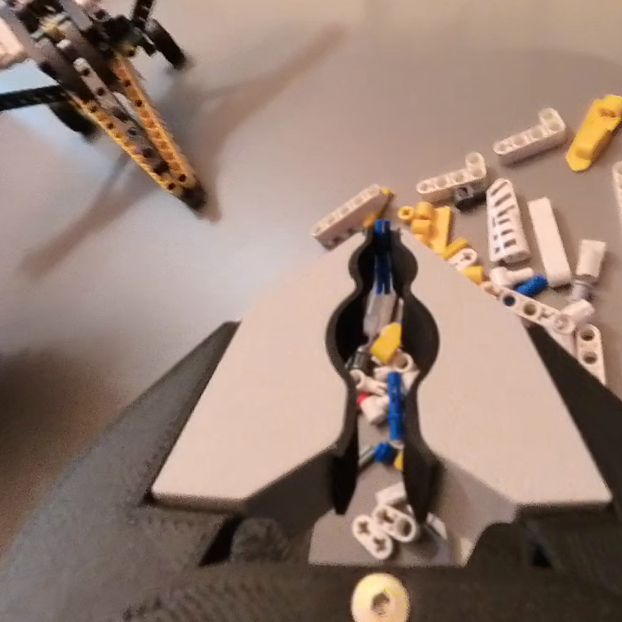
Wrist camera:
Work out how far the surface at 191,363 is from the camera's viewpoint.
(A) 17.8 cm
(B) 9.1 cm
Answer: B
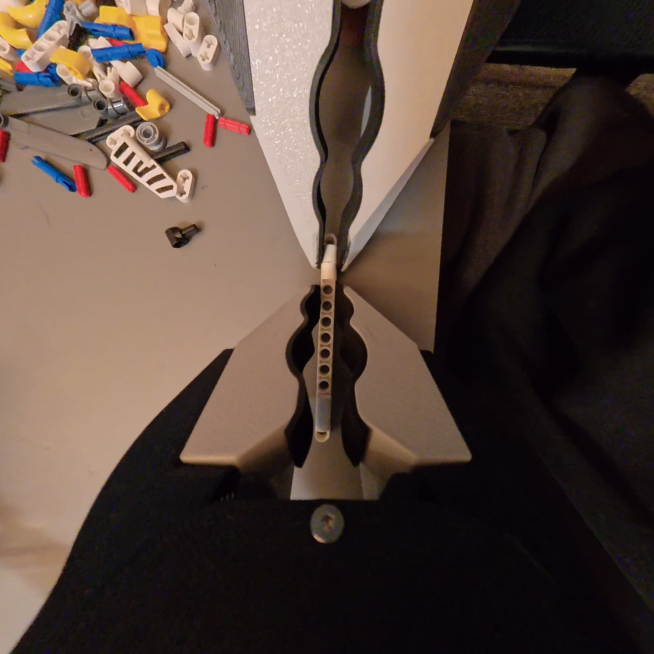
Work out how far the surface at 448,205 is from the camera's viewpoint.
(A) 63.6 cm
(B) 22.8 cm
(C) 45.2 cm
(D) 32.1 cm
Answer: B
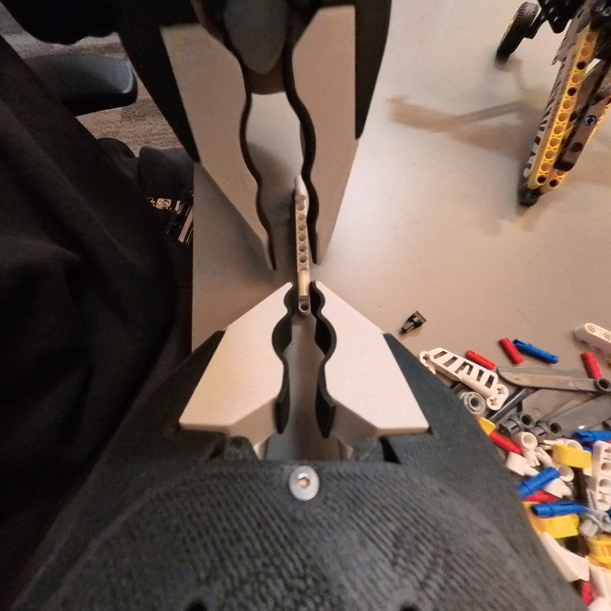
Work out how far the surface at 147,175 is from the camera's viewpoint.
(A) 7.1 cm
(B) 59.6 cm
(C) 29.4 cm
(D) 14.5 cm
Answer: C
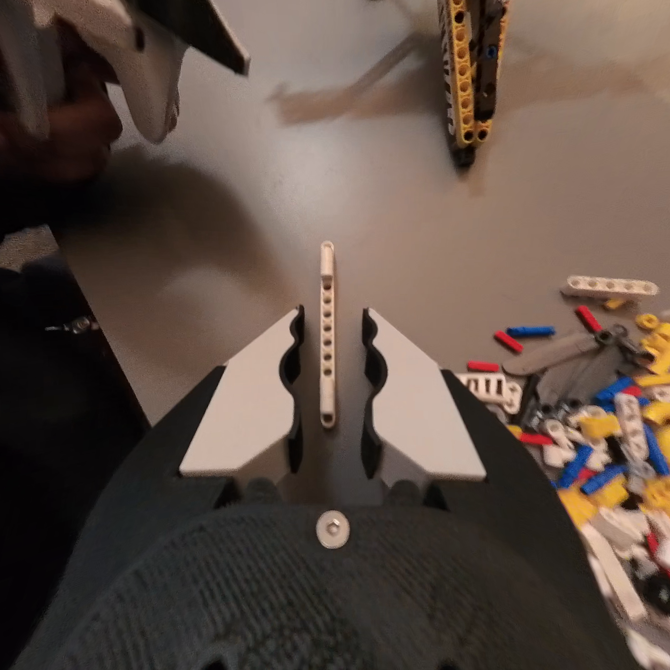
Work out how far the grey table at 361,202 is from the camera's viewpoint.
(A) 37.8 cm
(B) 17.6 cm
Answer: B
